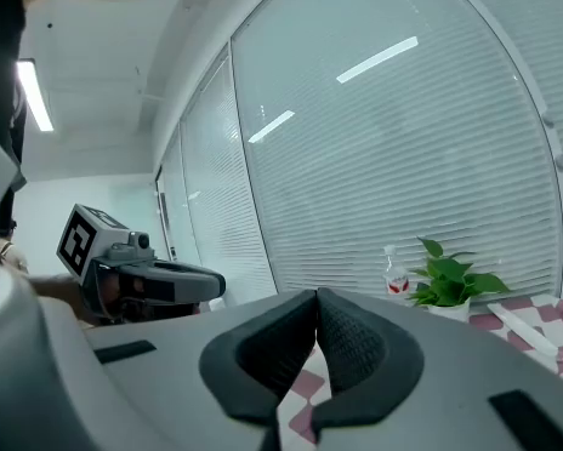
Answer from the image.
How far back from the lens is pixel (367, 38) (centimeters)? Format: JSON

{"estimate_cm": 37.4}

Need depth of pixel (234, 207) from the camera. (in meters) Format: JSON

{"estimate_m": 1.090}

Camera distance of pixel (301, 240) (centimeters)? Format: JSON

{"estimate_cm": 77.8}

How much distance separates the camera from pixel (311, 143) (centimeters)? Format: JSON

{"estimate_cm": 63.6}

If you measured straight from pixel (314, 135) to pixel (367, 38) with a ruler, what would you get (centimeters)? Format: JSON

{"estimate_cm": 40.3}

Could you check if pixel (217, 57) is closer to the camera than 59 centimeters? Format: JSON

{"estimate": false}

